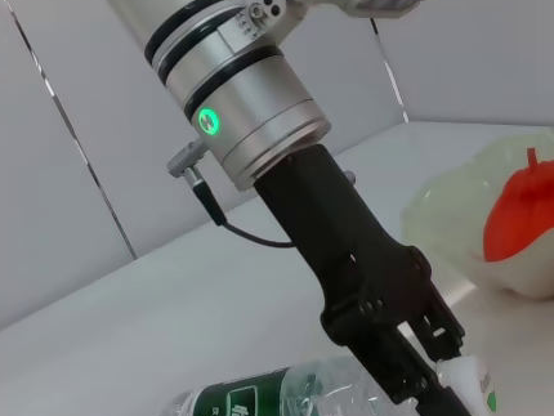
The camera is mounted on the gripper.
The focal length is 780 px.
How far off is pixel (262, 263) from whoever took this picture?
0.758 m

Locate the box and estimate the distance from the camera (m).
I can't find the box in this picture.

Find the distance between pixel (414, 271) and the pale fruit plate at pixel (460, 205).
0.263 m

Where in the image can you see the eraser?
I don't see an eraser.

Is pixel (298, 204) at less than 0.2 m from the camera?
no

